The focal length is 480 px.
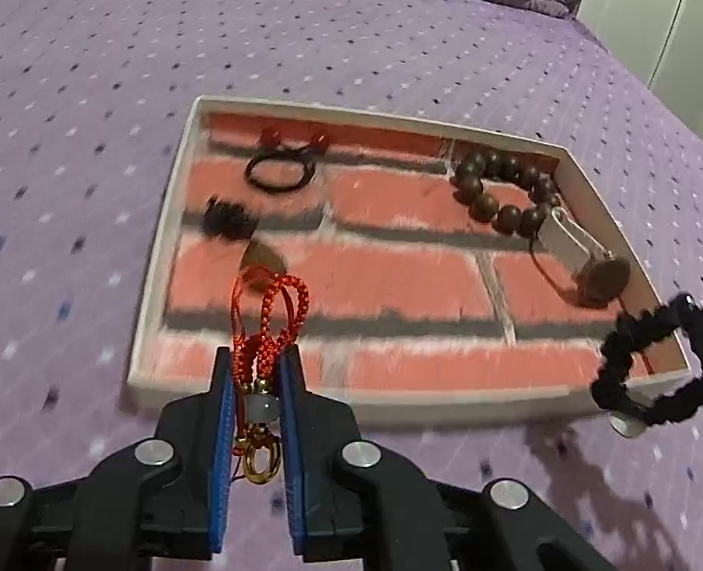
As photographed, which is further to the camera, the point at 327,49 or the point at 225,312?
the point at 327,49

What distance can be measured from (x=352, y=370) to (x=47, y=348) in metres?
0.158

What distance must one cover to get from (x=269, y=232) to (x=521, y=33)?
0.733 metres

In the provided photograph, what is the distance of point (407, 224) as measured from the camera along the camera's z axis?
1.085ft

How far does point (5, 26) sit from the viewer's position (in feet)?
1.464

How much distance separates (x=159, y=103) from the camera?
0.368m

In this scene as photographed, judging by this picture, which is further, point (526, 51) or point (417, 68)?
point (526, 51)

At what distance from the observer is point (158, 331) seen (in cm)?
22.8

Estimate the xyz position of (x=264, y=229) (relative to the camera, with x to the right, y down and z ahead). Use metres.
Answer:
(-0.054, -0.035, 0.297)

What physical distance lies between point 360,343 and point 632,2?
4.340 feet

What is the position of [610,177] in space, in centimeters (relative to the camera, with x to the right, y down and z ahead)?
(28.7, -10.7, 45.8)

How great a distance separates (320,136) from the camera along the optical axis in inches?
14.15

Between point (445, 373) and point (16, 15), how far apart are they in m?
0.698

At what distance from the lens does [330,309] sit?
0.269 m

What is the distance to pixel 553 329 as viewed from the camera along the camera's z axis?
0.298 meters

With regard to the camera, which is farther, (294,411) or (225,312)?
(225,312)

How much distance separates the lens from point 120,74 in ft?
1.278

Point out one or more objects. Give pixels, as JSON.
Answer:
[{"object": "tray", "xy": [171, 245]}, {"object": "red cord charm", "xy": [268, 328]}]
